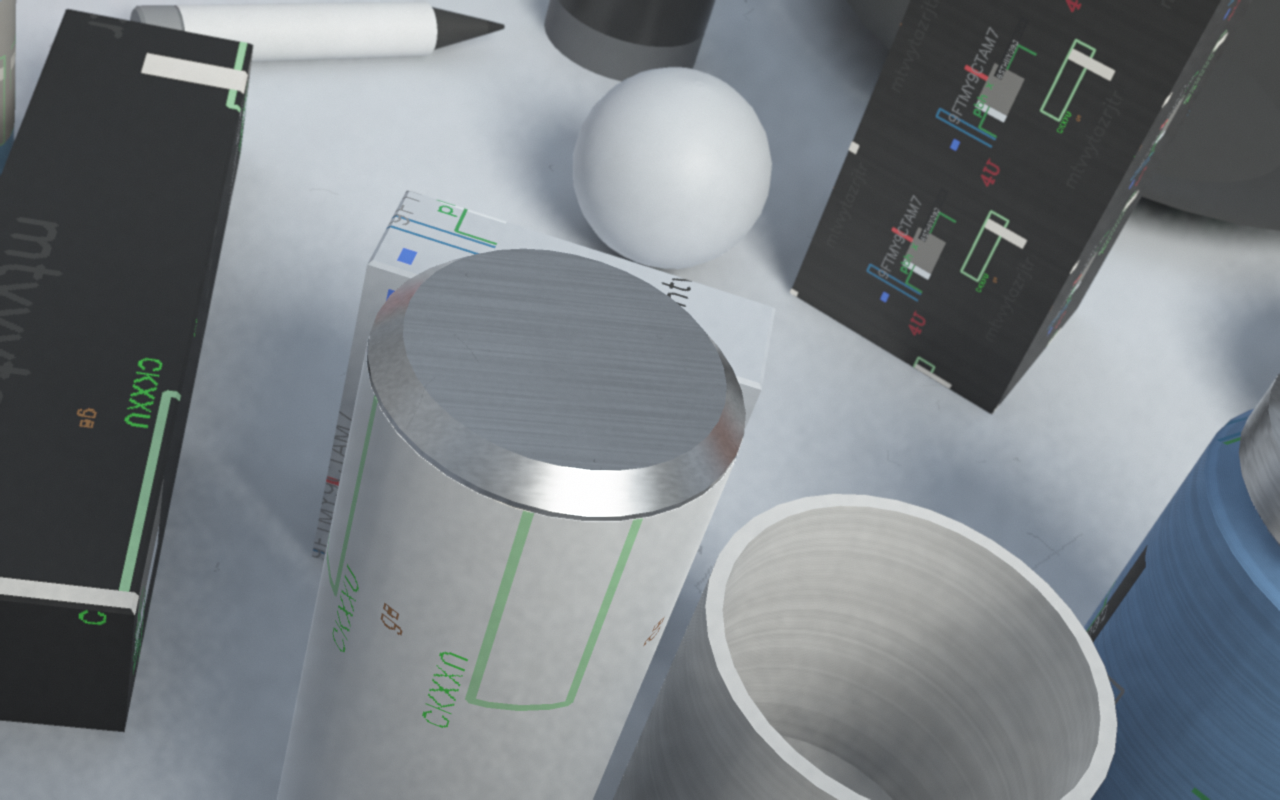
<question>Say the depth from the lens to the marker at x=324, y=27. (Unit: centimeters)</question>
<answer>about 49.3 cm</answer>
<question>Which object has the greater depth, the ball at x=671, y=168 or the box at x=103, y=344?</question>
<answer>the ball</answer>
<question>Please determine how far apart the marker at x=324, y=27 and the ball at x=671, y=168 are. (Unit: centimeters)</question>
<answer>about 13.4 cm</answer>
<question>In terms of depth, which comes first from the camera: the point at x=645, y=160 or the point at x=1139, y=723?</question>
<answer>the point at x=1139, y=723</answer>
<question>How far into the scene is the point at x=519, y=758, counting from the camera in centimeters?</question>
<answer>about 23.5 cm</answer>
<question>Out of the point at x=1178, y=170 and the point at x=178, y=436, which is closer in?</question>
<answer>the point at x=178, y=436</answer>
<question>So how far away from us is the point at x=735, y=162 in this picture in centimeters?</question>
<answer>about 43.5 cm</answer>
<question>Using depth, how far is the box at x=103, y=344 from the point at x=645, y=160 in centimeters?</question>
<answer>about 15.8 cm</answer>
